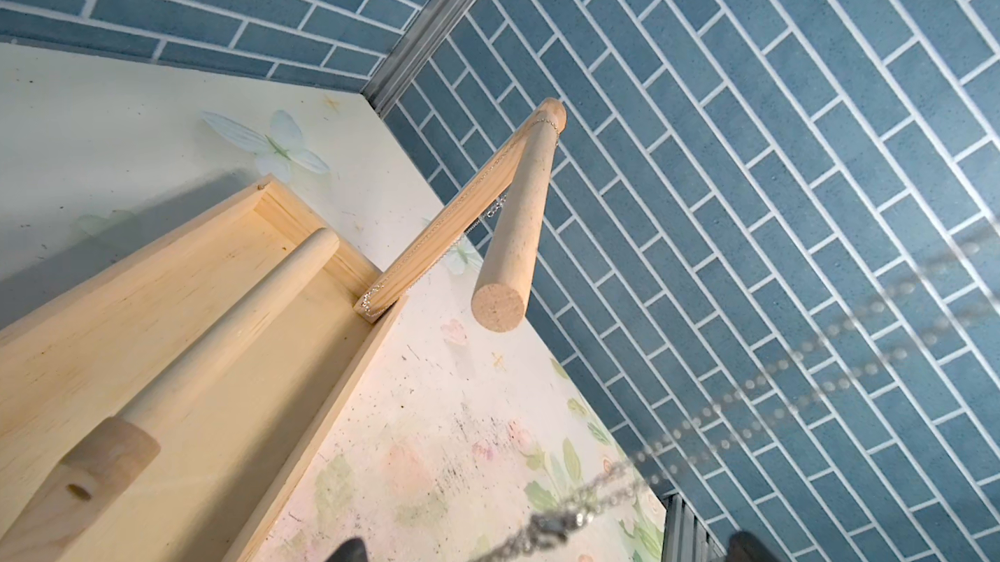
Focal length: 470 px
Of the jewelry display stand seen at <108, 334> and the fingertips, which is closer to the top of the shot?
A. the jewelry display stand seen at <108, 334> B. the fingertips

A.

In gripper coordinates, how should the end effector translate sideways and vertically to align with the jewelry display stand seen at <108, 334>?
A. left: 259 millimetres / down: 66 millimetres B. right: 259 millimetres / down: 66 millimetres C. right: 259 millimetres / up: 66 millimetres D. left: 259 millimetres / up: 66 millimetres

A.

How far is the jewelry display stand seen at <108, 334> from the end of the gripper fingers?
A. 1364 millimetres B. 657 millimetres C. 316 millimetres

C.

